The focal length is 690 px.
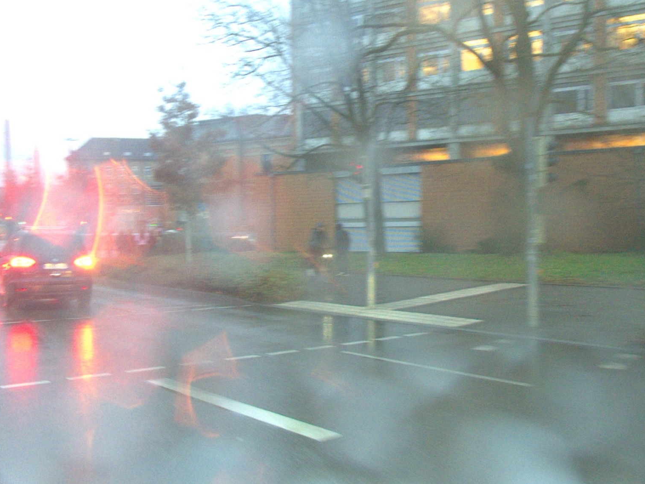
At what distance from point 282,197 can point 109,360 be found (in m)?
35.4

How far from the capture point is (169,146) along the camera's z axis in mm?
20488

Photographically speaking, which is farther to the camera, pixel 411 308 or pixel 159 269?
pixel 159 269

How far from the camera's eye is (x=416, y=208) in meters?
38.7

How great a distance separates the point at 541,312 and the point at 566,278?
571 centimetres

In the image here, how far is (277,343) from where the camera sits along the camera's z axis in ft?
35.0

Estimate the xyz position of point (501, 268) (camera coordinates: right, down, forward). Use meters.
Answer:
(5.52, 0.78, 21.12)

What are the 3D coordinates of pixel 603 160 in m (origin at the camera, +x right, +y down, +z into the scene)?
(13.44, -3.70, 32.59)

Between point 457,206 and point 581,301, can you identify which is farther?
point 457,206

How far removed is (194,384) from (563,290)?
38.2 feet

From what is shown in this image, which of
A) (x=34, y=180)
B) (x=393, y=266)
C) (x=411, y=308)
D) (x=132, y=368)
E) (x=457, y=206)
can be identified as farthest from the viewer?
(x=34, y=180)

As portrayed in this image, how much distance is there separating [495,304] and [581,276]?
5.33m

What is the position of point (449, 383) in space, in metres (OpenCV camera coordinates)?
(1.39, 1.48, 7.54)

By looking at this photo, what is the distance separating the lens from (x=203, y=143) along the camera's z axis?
70.3ft

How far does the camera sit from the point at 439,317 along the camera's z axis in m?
13.3

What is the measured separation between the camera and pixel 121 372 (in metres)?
8.15

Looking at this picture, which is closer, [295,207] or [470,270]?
[470,270]

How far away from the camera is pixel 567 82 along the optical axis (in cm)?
2084

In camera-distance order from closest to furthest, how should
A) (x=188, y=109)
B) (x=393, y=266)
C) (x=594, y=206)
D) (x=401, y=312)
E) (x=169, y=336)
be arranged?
(x=169, y=336) → (x=401, y=312) → (x=188, y=109) → (x=393, y=266) → (x=594, y=206)

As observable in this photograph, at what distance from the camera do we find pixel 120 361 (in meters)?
8.84

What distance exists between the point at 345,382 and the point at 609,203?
2840 centimetres

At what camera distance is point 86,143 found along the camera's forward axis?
3672 cm

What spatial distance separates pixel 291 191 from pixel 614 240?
65.2ft
